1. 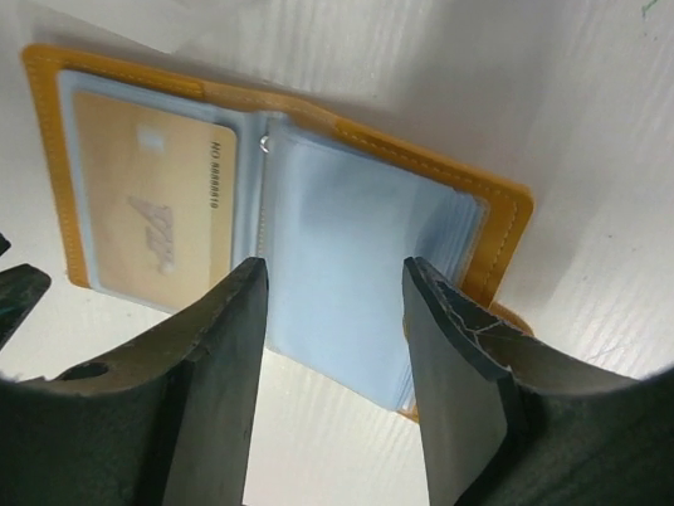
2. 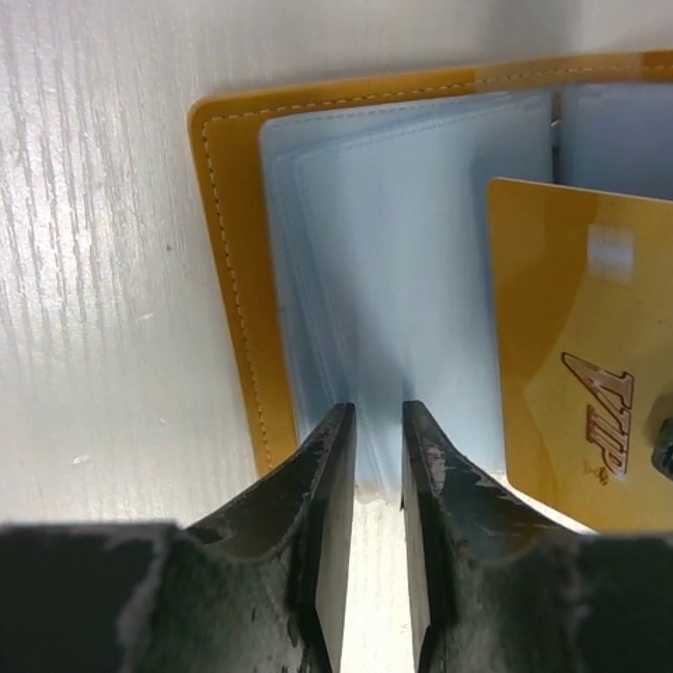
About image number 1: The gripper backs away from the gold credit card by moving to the right.
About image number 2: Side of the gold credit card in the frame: right.
